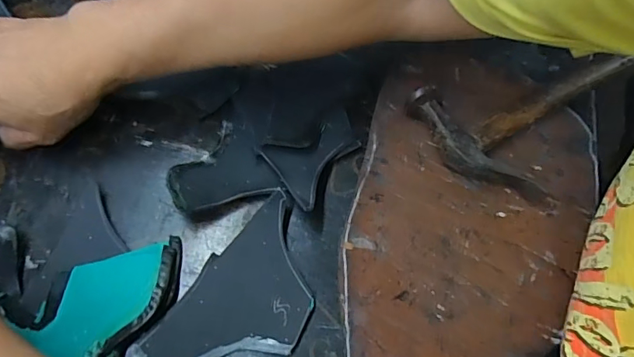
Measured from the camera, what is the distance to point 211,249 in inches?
13.00

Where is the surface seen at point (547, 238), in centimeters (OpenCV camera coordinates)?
(16.3, 4.2, 32.3)

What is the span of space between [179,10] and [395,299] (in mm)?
229

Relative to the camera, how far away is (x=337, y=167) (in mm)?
362

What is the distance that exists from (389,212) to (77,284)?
0.705 feet

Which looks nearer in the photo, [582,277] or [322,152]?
[582,277]

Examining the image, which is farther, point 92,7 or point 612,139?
point 612,139

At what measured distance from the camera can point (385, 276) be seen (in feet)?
1.009

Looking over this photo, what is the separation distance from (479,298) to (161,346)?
20.9cm

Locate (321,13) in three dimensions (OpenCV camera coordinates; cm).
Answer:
(0.3, -10.1, 28.3)

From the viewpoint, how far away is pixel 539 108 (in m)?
0.340

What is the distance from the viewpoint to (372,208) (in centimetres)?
32.6

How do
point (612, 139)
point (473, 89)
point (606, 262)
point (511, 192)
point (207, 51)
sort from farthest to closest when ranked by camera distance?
point (612, 139)
point (473, 89)
point (511, 192)
point (207, 51)
point (606, 262)

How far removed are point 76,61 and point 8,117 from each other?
59mm

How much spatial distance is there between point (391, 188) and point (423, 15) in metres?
0.118

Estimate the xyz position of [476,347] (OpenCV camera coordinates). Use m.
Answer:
(0.102, 0.108, 0.292)

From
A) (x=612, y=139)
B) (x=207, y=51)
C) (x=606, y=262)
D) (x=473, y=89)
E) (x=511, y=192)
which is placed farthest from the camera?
(x=612, y=139)

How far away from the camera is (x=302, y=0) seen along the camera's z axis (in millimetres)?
279

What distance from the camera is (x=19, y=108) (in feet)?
0.992

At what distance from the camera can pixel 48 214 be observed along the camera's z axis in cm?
33.5

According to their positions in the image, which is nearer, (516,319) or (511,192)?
(516,319)

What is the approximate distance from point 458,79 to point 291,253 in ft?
0.635

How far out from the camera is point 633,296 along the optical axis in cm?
22.4
